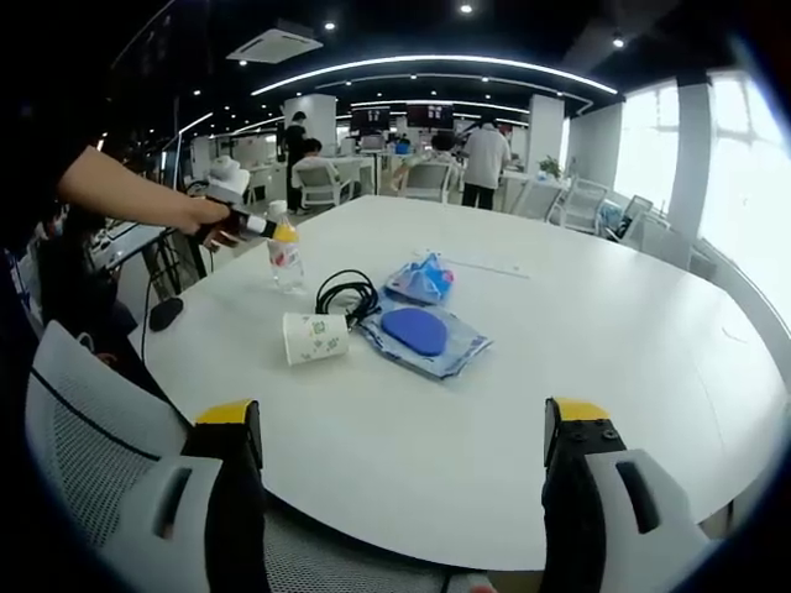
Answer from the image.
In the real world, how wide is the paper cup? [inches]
2.2
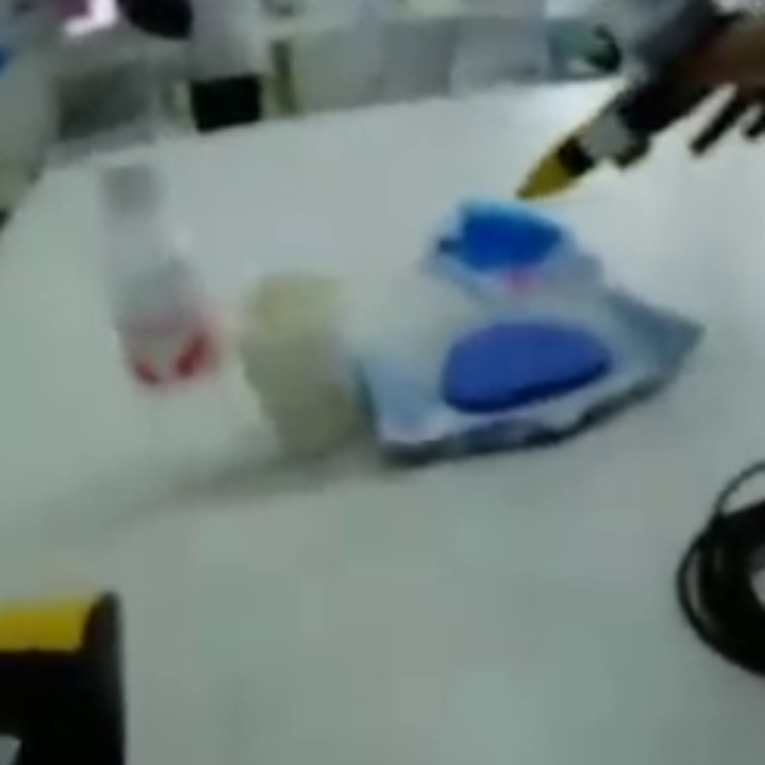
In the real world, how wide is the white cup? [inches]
2.0
